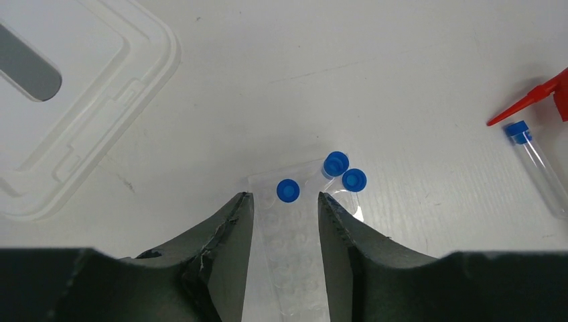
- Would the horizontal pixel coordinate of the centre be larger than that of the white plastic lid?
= yes
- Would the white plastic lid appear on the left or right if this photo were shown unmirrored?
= left
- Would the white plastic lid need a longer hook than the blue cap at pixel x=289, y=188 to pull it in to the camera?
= yes
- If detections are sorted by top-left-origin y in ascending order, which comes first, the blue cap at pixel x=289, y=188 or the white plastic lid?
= the white plastic lid
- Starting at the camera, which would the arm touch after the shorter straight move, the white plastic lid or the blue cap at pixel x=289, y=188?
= the blue cap
